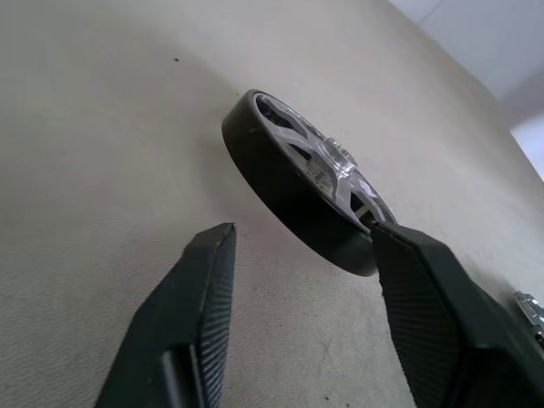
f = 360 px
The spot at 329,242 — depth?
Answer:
12.4 centimeters.
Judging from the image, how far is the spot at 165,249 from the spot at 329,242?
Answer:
5.5 centimeters.
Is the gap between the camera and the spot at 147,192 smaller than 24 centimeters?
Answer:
Yes.
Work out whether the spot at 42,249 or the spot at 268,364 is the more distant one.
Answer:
The spot at 268,364.
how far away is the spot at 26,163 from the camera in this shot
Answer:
9.2 centimeters.
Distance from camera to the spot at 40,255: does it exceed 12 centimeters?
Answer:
No.
